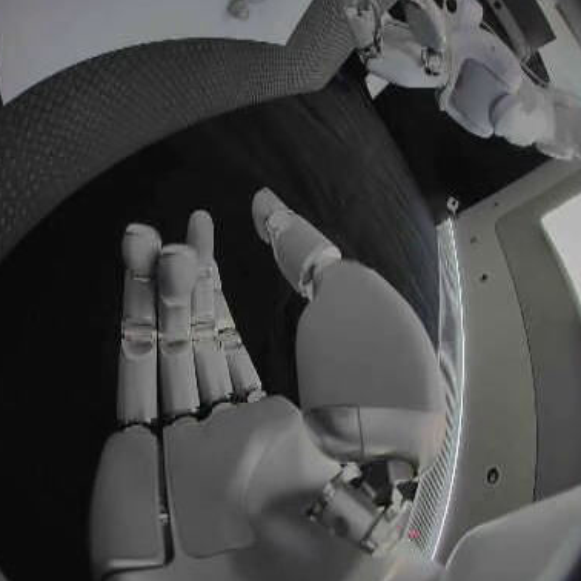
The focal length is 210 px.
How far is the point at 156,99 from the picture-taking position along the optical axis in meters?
0.17

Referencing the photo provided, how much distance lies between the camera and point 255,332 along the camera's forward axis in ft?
1.82

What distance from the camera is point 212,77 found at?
215mm

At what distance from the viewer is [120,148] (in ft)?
0.56

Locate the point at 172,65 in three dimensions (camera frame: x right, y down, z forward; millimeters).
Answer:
(-124, -199, 148)

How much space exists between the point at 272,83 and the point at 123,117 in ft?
1.08

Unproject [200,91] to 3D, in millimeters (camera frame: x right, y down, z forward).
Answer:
(-122, -227, 220)

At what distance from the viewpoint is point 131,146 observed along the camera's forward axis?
7.30 inches

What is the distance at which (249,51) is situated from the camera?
0.734 ft

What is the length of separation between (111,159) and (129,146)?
0.03 metres

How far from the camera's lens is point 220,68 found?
21.1cm

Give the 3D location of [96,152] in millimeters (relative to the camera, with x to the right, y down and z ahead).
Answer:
(-211, -121, 141)

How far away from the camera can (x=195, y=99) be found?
22.5 centimetres

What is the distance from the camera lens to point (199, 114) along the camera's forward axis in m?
0.26
